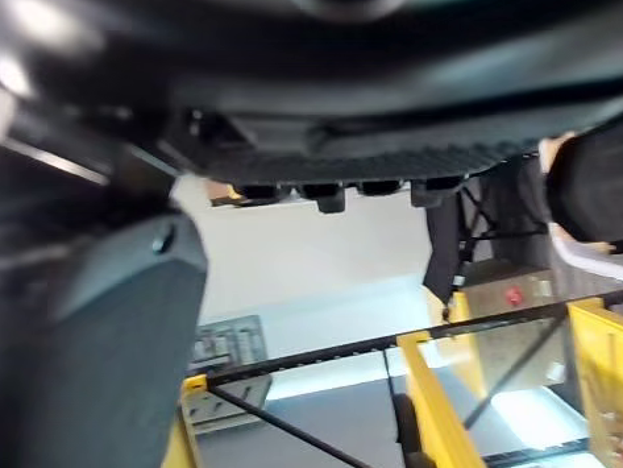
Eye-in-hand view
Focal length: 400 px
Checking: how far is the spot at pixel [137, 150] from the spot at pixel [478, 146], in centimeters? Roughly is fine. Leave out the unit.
5

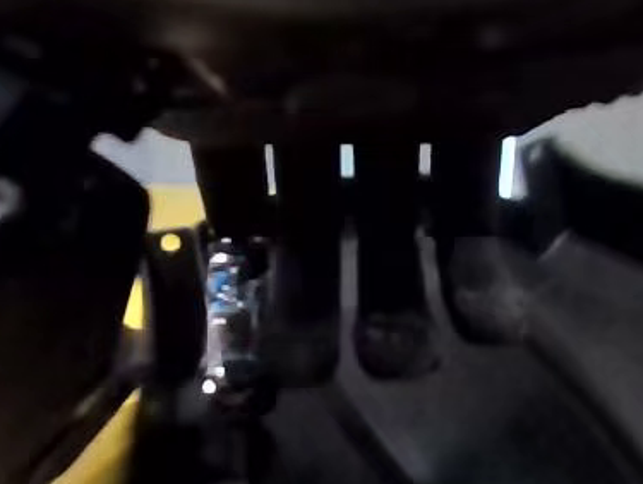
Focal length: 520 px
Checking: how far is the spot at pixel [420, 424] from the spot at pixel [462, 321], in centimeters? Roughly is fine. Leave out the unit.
6

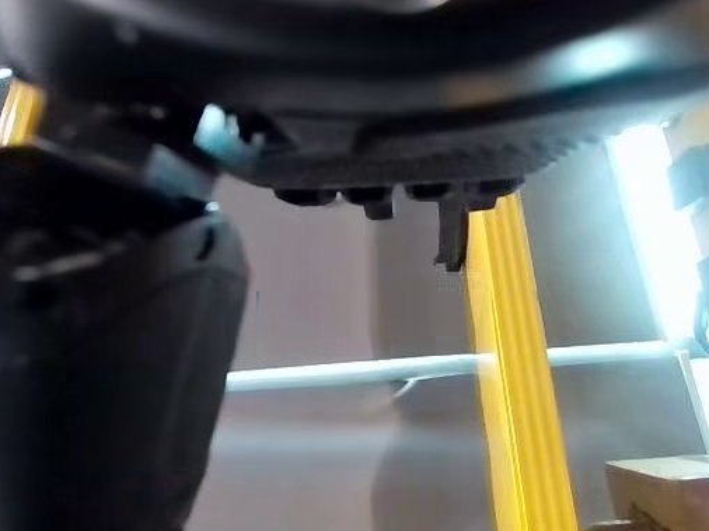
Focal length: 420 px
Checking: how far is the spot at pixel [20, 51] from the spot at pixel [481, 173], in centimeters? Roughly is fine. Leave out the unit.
7

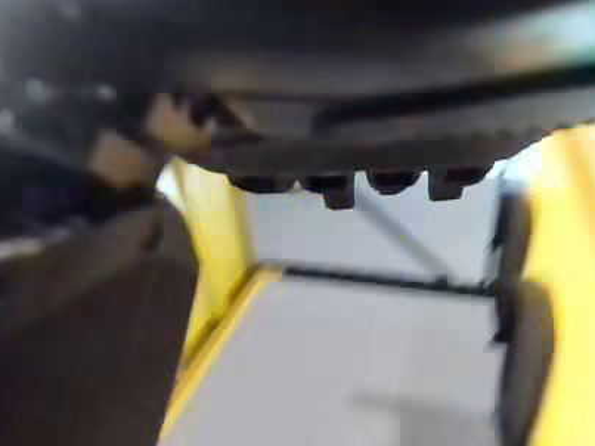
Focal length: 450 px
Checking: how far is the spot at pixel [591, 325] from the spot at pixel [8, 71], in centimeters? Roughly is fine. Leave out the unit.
29

